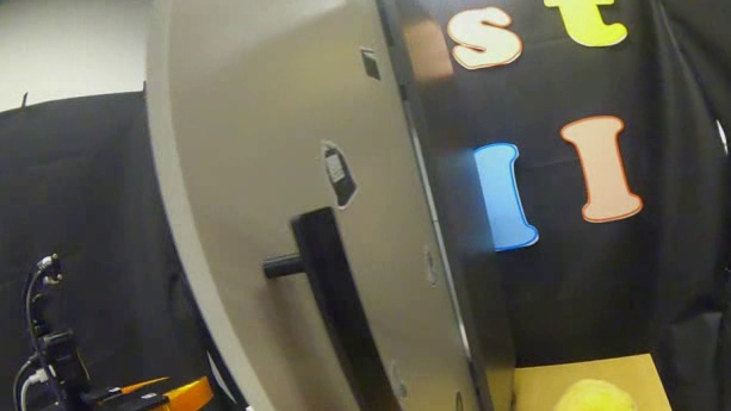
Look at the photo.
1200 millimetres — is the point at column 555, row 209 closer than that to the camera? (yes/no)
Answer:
yes
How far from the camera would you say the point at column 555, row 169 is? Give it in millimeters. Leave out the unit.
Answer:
863
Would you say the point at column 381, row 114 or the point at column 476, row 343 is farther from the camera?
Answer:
point at column 476, row 343
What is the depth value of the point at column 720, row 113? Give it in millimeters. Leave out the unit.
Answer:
557
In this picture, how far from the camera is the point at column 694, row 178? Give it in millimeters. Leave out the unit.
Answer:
667
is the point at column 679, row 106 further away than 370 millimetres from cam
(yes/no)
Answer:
yes
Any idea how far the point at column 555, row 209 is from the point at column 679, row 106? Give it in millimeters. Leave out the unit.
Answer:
472
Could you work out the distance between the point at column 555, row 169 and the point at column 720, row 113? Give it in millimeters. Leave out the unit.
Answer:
469
